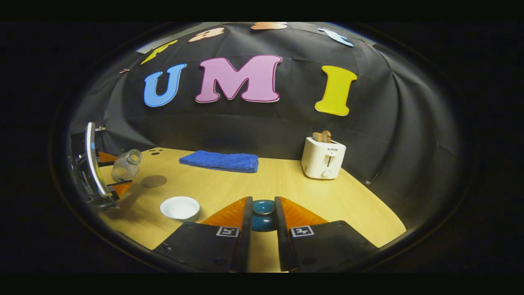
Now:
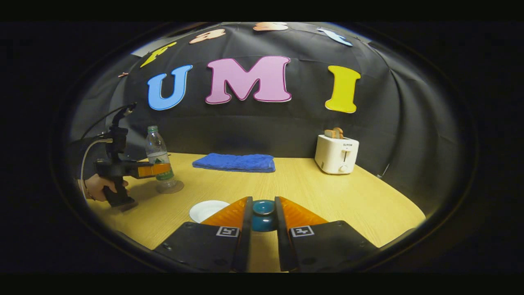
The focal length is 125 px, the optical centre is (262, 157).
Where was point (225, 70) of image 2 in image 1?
[216, 69]
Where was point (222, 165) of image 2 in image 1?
[205, 163]
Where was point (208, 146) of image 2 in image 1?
[196, 144]
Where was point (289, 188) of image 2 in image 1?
[265, 190]
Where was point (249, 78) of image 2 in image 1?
[238, 77]
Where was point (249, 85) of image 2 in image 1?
[237, 84]
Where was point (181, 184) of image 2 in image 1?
[164, 180]
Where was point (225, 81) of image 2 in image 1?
[215, 80]
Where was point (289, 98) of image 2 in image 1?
[276, 98]
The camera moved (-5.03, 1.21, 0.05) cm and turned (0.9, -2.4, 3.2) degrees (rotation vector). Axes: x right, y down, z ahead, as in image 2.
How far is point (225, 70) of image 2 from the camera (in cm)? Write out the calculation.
Match in image 1: (216, 69)
Lens distortion: too large to triangulate
Depth ≈ 39.1 cm
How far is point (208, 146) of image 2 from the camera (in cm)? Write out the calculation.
Match in image 1: (196, 144)
Lens distortion: too large to triangulate
Depth ≈ 64.0 cm
